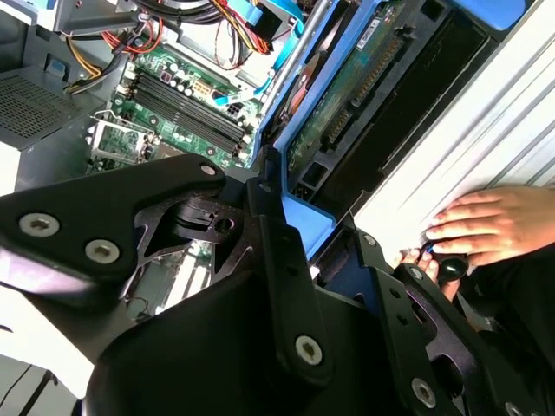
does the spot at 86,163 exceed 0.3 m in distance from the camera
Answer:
yep
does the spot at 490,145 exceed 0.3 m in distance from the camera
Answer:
yep
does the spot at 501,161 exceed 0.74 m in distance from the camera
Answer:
nope
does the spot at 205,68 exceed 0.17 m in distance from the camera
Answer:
yep
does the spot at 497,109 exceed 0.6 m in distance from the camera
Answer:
nope
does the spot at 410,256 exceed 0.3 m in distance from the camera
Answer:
yep
